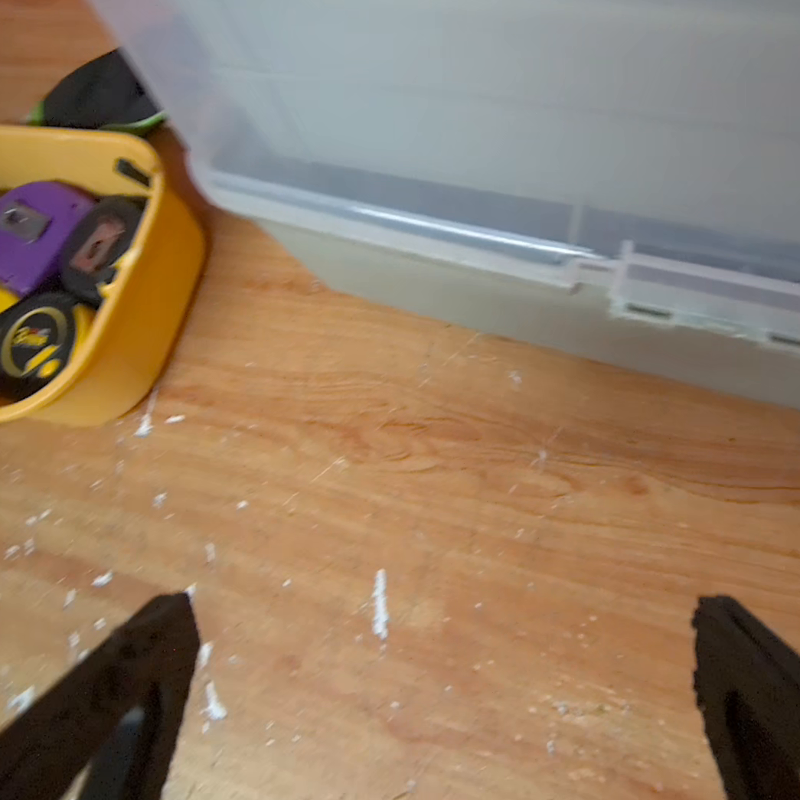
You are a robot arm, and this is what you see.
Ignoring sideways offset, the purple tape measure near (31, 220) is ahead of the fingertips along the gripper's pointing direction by 27.5 cm.
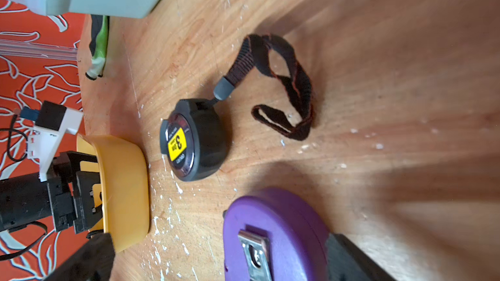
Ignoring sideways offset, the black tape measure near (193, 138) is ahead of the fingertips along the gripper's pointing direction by 7.5 cm.
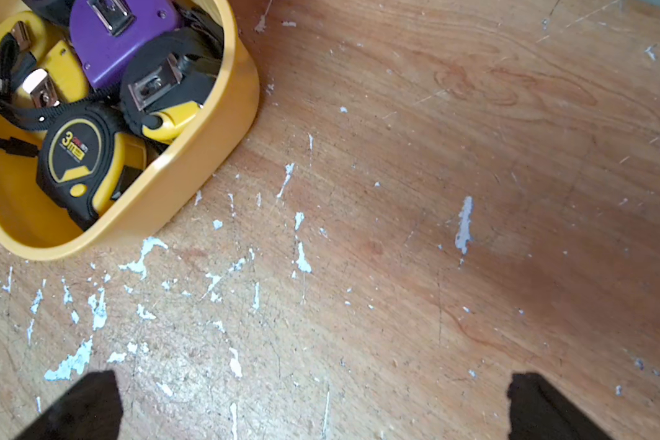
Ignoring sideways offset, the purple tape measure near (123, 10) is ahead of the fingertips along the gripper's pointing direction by 20.1 cm.
